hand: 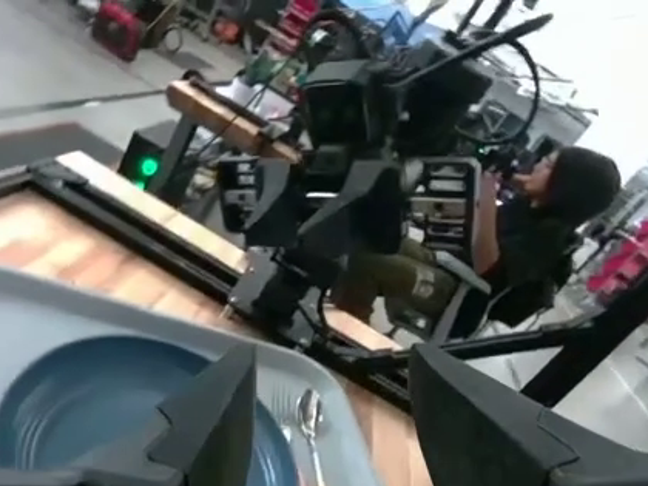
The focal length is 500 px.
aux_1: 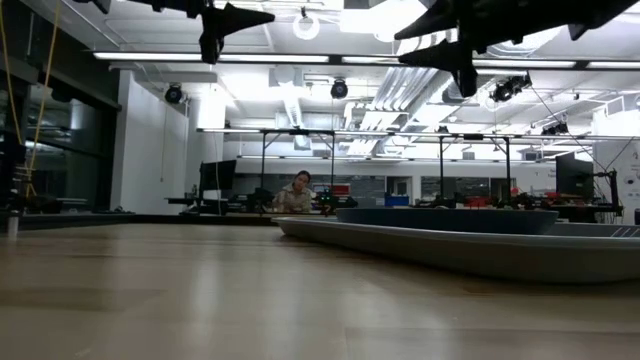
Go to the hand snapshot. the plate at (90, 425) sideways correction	18.2 centimetres left
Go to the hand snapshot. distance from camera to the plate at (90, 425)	41.7 centimetres
